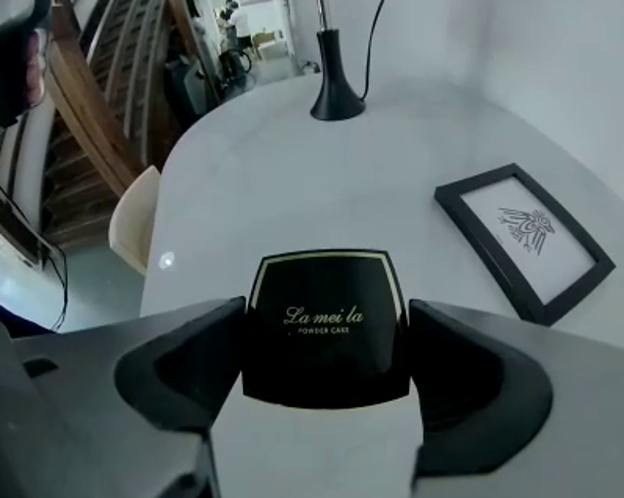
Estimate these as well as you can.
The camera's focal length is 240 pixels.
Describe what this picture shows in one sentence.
A gripper's two black fingers are on either side of a black powder cake case above a white table, which also holds a black-framed picture of a bird and the black base of a lamp or stand.
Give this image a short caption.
Gripper with a black powder case
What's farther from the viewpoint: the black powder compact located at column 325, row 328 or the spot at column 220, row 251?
the spot at column 220, row 251
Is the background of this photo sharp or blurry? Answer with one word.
Blurry
